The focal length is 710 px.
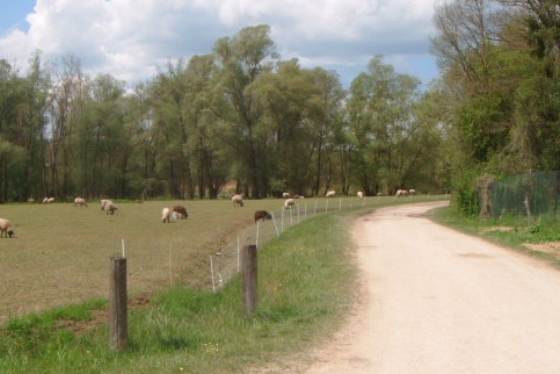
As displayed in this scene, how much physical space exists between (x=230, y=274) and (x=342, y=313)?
9.25 metres

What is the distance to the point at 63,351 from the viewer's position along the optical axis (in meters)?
9.44

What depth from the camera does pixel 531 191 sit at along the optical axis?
31306 mm

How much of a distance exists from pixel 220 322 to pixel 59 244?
19023mm

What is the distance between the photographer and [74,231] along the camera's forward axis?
116 ft

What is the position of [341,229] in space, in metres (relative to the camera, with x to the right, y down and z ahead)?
(2.81, 1.95, 32.67)

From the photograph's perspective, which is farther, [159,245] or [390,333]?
[159,245]

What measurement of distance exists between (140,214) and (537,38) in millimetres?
34050

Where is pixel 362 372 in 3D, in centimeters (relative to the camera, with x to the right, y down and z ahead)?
(92, 206, 792)

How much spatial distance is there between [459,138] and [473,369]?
3415cm

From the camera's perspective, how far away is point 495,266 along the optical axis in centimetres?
1760

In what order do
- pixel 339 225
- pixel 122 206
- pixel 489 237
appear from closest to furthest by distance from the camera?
1. pixel 489 237
2. pixel 339 225
3. pixel 122 206

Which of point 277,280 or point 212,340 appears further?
point 277,280

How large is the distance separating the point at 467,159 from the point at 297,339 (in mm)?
33125

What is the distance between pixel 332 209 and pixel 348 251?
3311 cm

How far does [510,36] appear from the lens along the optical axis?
39372 millimetres

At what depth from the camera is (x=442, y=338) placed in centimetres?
957

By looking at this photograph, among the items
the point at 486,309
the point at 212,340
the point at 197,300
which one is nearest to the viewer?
the point at 212,340

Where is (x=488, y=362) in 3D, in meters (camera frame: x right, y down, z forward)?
(2.41, 2.03, 8.27)

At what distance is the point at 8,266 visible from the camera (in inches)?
829

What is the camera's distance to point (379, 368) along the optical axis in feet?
26.4

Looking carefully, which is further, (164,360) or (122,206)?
(122,206)

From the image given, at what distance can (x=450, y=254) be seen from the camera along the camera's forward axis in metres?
20.4
